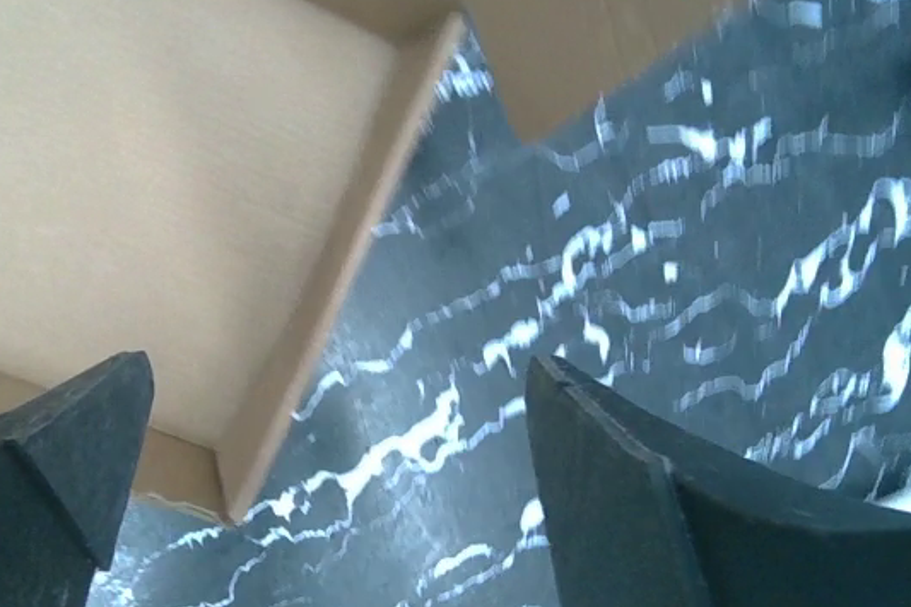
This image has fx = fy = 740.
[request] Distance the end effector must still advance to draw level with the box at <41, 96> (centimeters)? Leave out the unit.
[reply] 15.2
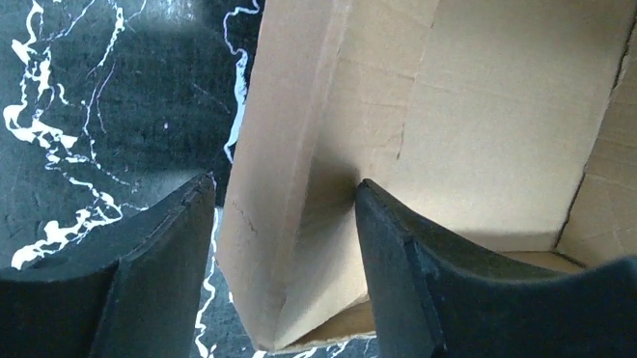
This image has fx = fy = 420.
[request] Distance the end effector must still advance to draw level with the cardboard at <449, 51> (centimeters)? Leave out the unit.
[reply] 7.3
